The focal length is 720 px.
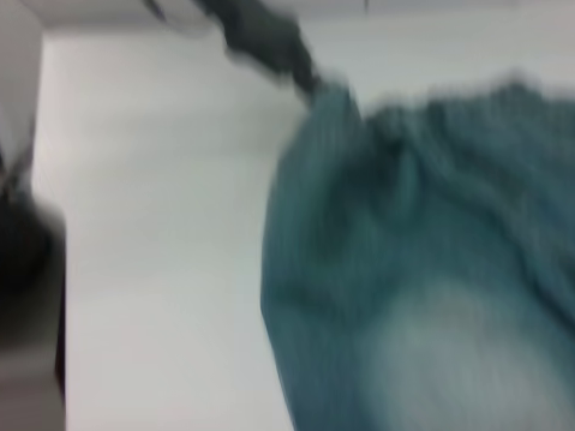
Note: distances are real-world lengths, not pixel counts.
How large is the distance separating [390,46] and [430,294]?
481 mm

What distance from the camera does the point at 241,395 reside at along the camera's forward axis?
365 millimetres

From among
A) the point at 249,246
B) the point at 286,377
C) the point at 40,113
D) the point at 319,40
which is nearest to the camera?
the point at 286,377

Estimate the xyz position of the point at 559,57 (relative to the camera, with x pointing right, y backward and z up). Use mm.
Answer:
(302, -800, 176)

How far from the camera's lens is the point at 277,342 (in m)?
0.400

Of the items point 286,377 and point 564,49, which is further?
point 564,49

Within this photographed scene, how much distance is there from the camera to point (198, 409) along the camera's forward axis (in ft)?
1.175

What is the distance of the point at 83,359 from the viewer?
397 mm

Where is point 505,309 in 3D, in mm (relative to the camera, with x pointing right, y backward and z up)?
(128, -421, -55)

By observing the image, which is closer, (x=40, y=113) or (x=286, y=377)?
(x=286, y=377)

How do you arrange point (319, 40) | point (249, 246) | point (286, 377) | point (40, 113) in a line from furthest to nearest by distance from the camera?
point (319, 40), point (40, 113), point (249, 246), point (286, 377)

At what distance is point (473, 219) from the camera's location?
50.4cm

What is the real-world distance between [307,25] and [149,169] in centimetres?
41.5

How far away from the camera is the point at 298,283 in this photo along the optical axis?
1.454 ft

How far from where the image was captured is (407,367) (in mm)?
384

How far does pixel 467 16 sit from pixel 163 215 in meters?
0.598

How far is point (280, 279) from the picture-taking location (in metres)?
0.448

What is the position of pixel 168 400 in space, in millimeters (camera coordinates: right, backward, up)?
(-59, -365, -92)

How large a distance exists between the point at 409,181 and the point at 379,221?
0.058 metres

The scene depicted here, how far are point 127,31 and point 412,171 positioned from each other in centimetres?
49.4

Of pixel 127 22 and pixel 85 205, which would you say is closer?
pixel 85 205

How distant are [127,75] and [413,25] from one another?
1.215 ft

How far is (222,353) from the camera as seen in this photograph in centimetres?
39.4
